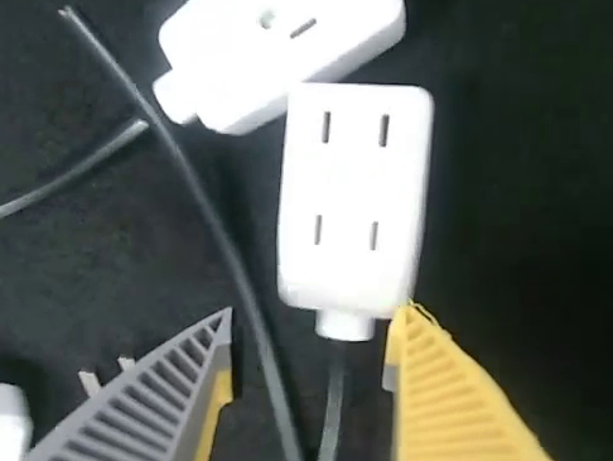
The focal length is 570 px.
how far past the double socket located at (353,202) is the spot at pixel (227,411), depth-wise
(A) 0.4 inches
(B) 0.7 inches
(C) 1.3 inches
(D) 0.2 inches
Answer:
(C)
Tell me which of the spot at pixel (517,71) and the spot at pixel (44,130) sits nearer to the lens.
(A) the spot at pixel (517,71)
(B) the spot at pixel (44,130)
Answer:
(A)
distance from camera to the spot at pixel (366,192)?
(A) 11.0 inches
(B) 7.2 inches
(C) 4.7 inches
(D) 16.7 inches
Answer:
(C)
